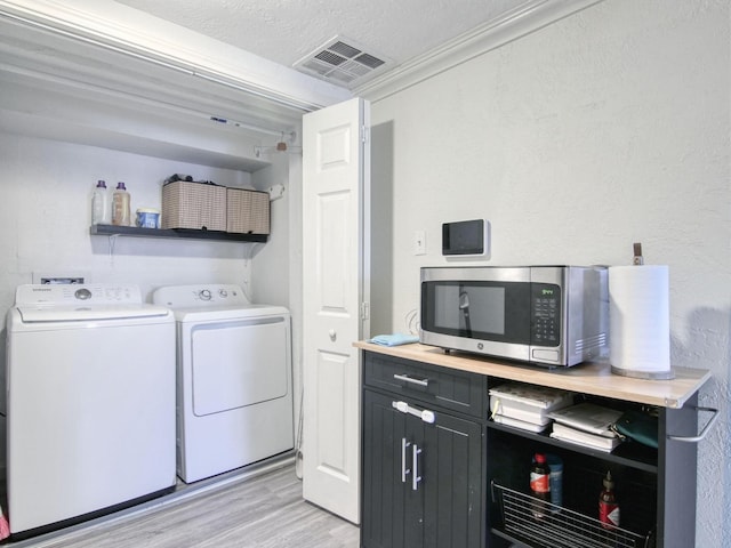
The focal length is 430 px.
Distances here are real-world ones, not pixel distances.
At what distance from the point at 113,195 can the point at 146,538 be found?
6.40ft

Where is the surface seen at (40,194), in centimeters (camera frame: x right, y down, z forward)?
(-192, -47, 251)

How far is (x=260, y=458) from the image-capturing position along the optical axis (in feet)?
8.83

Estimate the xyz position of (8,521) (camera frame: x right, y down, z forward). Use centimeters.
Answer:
(-160, 111, 190)

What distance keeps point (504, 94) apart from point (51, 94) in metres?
2.28

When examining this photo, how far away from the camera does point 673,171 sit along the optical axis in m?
1.42

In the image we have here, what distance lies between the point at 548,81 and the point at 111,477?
2700 millimetres

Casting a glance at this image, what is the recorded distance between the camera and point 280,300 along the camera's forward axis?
301 centimetres

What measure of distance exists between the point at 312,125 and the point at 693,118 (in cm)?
163

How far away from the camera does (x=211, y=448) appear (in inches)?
97.1

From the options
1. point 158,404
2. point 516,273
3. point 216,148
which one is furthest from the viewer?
point 216,148

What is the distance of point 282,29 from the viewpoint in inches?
72.5

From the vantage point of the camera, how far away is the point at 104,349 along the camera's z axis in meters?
2.08

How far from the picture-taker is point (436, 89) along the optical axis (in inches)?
83.9

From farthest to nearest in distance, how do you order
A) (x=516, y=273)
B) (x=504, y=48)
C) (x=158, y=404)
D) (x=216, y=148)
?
(x=216, y=148)
(x=158, y=404)
(x=504, y=48)
(x=516, y=273)

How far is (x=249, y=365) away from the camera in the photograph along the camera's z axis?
2.64 m

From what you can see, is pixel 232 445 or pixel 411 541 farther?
pixel 232 445

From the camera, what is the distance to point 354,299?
2051 millimetres

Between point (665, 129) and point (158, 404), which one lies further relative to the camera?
point (158, 404)

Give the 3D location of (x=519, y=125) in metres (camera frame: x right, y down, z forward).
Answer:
(0.66, -0.64, 1.81)

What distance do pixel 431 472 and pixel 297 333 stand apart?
1.49 m

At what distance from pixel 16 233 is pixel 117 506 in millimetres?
1621

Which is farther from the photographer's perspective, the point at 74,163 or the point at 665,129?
the point at 74,163
